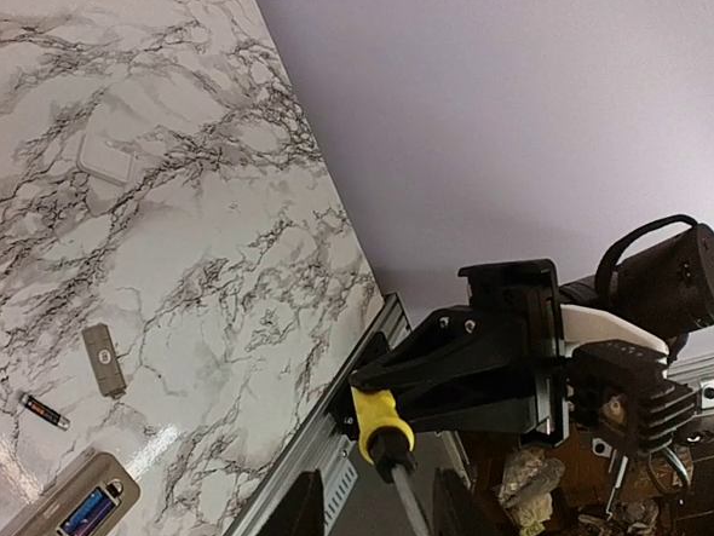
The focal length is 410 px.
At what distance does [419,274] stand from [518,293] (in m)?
0.551

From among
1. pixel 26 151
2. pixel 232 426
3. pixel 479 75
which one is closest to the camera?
pixel 26 151

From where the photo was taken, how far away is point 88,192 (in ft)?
0.995

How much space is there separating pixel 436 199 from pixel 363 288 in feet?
0.632

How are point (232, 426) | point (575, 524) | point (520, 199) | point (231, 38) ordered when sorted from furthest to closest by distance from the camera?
point (575, 524)
point (520, 199)
point (231, 38)
point (232, 426)

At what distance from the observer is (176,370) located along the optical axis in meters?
0.344

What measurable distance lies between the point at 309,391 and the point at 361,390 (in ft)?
1.139

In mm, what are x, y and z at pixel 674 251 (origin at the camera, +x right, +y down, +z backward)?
(173, -10, -177)

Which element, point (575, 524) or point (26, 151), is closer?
point (26, 151)

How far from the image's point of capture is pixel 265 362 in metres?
0.448

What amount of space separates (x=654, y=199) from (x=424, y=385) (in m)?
0.590

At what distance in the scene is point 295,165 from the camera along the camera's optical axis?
0.598m

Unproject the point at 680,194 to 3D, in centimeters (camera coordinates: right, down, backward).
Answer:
(51.7, -12.2, -50.6)

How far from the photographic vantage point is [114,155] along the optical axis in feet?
1.086

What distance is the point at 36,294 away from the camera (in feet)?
0.808

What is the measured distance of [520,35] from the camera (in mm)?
518

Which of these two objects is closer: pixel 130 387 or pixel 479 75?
pixel 130 387

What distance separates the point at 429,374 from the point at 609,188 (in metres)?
0.559

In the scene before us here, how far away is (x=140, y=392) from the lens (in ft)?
1.001

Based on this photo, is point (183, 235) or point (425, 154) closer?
point (183, 235)

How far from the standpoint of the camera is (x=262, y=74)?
0.569 m

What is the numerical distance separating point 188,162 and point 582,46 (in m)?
0.570

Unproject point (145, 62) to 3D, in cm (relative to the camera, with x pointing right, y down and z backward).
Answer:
(-23.9, -23.0, -38.0)
